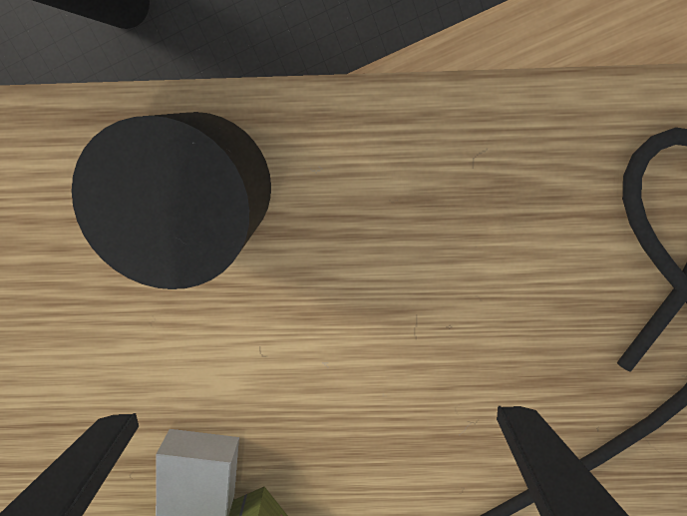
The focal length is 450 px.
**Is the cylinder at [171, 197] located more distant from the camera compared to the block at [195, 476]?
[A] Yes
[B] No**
B

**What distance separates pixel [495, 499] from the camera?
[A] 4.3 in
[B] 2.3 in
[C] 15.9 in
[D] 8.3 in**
D

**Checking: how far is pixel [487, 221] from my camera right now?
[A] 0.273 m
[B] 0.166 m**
B

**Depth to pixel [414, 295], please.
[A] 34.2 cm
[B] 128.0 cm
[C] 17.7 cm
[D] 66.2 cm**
C

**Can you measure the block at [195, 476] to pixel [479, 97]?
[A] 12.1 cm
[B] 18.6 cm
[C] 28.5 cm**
B

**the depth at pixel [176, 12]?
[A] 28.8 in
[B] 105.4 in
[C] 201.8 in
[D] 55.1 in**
A

